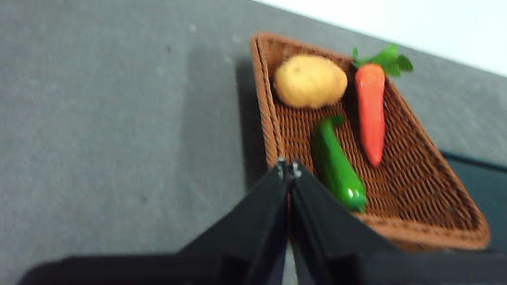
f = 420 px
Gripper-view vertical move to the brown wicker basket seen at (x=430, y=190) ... down
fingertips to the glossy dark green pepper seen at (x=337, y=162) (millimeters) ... 254
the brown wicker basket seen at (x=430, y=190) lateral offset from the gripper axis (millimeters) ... right 136
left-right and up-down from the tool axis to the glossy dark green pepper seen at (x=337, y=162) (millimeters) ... right 44 / down 124
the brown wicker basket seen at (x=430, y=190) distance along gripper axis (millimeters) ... 229
